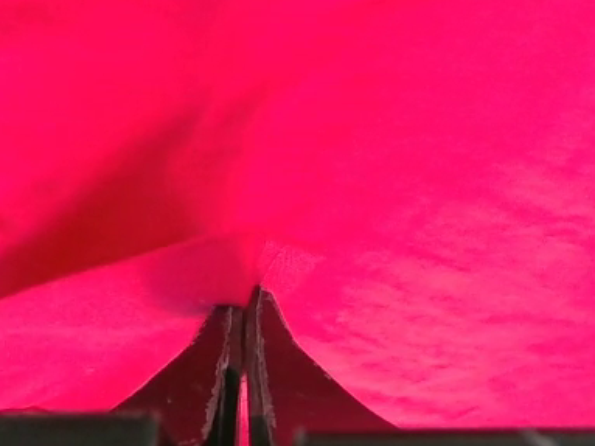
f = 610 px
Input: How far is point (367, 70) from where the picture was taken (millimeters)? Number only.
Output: 175
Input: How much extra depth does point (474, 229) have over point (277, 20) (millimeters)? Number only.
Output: 65
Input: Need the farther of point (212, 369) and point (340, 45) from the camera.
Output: point (340, 45)
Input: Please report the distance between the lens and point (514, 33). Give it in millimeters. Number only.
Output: 177
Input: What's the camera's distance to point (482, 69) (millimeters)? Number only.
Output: 182
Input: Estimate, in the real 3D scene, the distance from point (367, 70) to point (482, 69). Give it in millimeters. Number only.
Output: 35
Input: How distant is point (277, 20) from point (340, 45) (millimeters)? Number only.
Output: 20
